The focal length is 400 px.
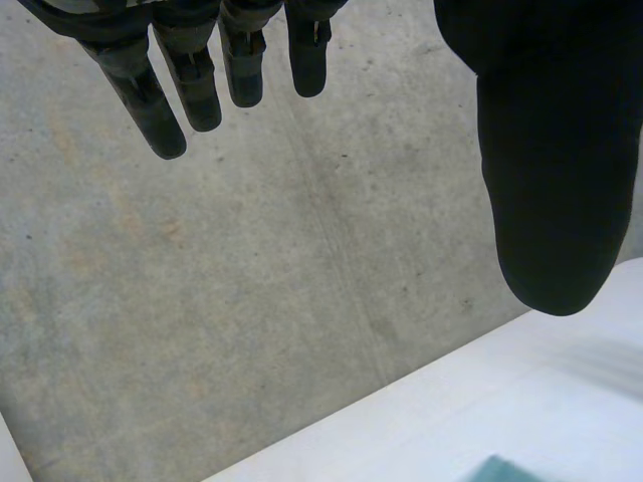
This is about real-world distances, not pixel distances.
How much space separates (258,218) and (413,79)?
0.397m

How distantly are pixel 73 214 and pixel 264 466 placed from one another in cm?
49.7

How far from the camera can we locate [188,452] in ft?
2.121

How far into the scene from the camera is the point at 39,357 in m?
0.593

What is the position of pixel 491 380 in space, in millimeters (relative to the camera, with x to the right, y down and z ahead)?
(271, 218, 628)

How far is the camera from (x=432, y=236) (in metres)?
0.759

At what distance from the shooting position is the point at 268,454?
65.2 cm

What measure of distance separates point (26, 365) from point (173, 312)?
0.724 ft

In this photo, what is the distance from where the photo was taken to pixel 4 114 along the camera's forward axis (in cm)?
58.2

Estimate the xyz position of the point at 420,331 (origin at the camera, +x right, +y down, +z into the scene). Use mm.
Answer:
(187, 167, 752)

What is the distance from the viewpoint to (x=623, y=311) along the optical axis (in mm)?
675

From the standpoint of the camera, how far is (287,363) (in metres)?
0.689

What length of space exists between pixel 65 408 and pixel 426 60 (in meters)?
0.864

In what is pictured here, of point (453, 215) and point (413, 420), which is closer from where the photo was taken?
point (413, 420)

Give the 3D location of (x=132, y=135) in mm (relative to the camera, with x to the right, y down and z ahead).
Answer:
(-303, -174, 625)

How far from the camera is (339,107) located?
0.711 metres

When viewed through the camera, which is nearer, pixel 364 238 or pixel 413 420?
pixel 413 420

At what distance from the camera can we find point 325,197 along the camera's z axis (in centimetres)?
70.5

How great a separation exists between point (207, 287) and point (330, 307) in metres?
0.215

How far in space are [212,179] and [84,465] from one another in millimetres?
492

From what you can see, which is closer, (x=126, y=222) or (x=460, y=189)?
(x=126, y=222)
